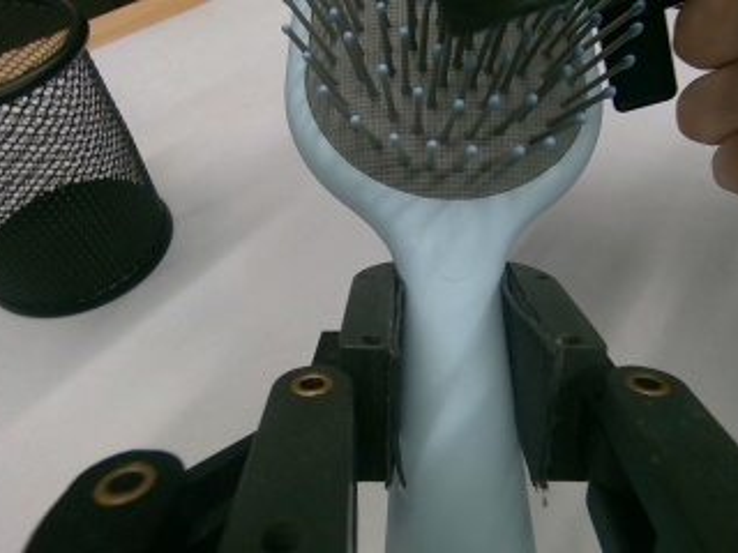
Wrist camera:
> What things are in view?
A light blue hairbrush, a black mesh cup, dark gripper jaws, part of a hand and a dark object near the bristles are in view.
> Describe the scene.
A dark gripper holds a pale blue hairbrush by its handle over a white surface. A black mesh cup stands to the left, and a person's fingers show at the right edge. Something dark is near the brush's bristles at the top.
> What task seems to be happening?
The gripper seems to be holding or moving a hairbrush by its handle.
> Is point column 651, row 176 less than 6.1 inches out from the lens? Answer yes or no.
no
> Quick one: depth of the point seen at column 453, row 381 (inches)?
3.3 inches
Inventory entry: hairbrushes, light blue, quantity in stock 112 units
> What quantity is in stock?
112 units
